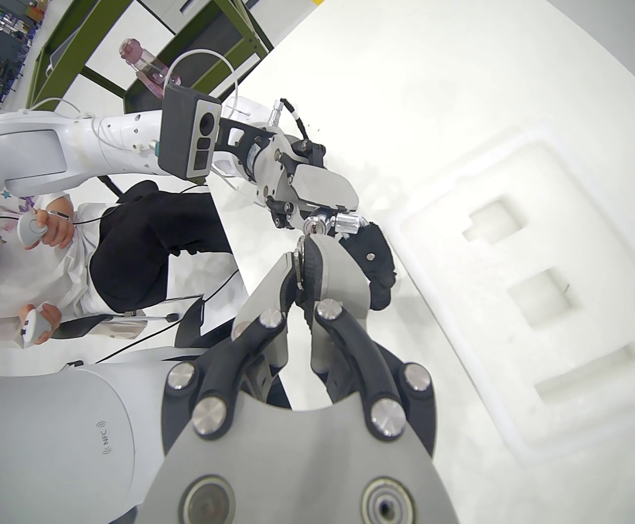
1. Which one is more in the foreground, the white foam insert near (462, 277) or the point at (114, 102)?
It looks like the white foam insert near (462, 277) is nearer.
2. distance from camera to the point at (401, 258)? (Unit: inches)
Somewhere near 10.9 in.
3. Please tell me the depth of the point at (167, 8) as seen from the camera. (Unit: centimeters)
129.2 cm, roughly.
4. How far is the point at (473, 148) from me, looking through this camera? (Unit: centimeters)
I'd estimate 28.2 cm.
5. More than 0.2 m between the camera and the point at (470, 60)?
yes
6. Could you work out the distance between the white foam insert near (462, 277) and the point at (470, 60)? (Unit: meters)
My estimate is 0.295 m.
